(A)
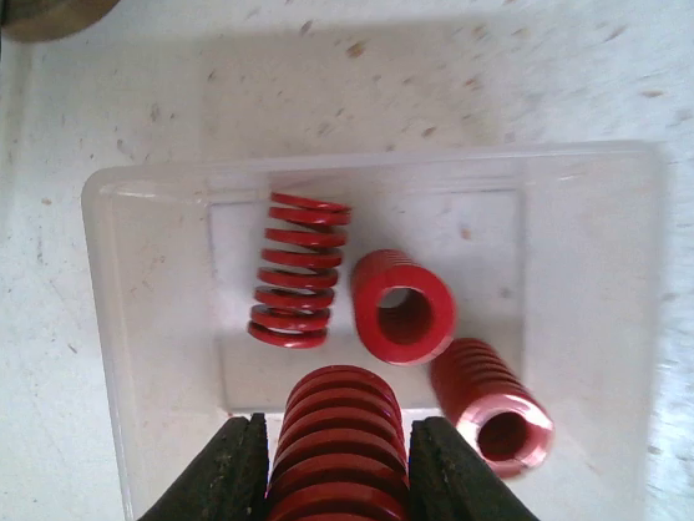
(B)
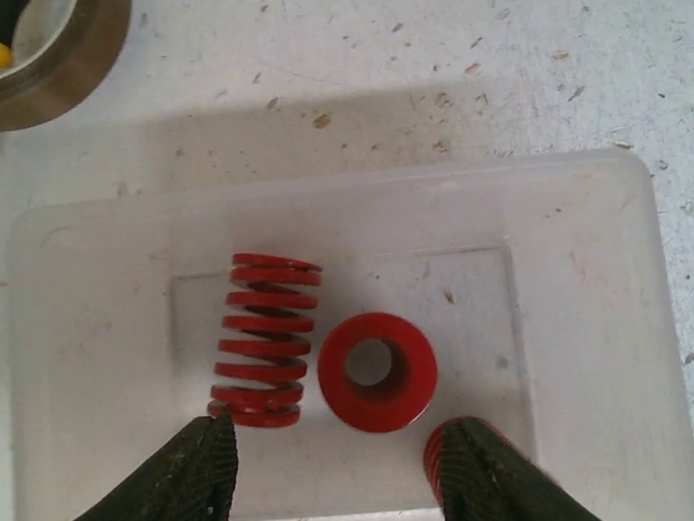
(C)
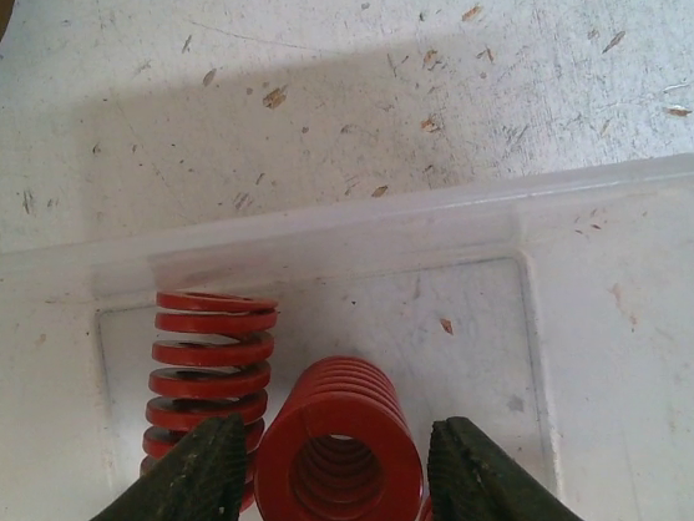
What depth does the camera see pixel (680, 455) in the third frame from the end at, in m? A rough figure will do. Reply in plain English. Approximately 0.20 m.
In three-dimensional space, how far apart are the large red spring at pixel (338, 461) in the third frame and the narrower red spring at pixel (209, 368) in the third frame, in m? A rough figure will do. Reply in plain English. About 0.04 m apart.
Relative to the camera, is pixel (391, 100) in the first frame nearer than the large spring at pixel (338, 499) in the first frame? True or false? false
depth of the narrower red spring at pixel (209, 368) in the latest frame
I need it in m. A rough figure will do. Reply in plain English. Estimated at 0.11 m.
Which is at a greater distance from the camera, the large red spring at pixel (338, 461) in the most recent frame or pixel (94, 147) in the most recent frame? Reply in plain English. Pixel (94, 147) in the most recent frame is the more distant one.
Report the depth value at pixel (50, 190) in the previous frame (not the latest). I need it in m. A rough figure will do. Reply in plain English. 0.18 m or so.
